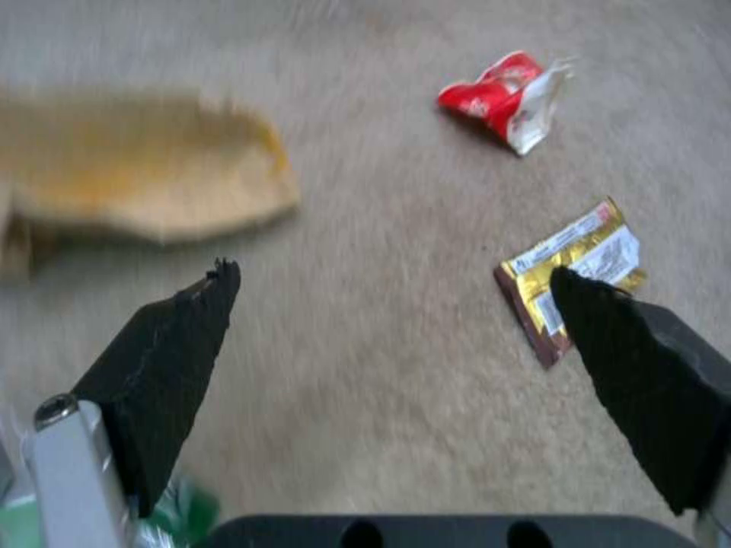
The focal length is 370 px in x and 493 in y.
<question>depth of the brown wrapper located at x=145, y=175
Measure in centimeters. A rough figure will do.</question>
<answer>22 cm</answer>
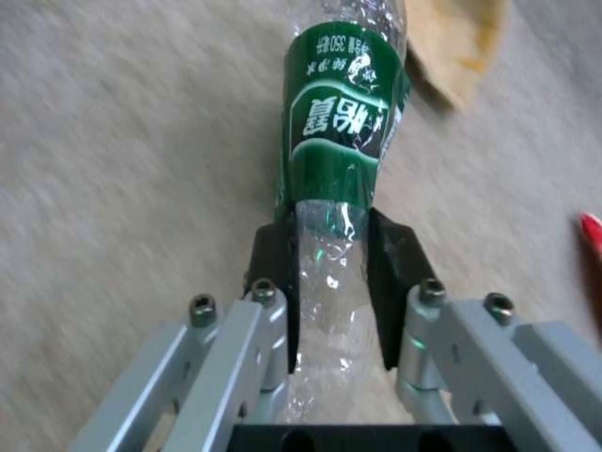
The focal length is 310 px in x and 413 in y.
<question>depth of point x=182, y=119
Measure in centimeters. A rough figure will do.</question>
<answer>15 cm</answer>
